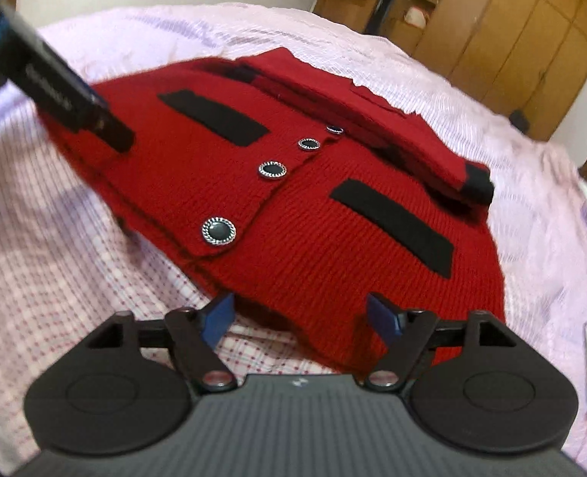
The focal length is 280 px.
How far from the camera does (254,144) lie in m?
0.237

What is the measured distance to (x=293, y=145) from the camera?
0.824 feet

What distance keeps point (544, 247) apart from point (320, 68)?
1.733 ft

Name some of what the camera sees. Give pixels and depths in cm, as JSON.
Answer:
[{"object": "cardigan", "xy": [335, 237], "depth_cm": 18.5}]

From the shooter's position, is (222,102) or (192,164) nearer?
(192,164)

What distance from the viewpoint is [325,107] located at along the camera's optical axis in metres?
0.309

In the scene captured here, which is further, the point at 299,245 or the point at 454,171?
the point at 454,171

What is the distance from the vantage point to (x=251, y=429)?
0.043m

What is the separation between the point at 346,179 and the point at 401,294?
0.114 m

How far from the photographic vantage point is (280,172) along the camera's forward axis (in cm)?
21.0

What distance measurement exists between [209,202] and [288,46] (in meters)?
0.527

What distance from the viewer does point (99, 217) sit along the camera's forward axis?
0.504 feet

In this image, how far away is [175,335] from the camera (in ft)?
0.250

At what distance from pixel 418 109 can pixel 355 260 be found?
0.457m

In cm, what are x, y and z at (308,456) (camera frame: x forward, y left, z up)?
(3.7, -0.2, -3.6)

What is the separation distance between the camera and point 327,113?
1.011ft

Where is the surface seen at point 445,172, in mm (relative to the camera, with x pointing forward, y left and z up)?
(281, -171, 74)

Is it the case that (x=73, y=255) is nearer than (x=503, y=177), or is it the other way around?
(x=73, y=255)
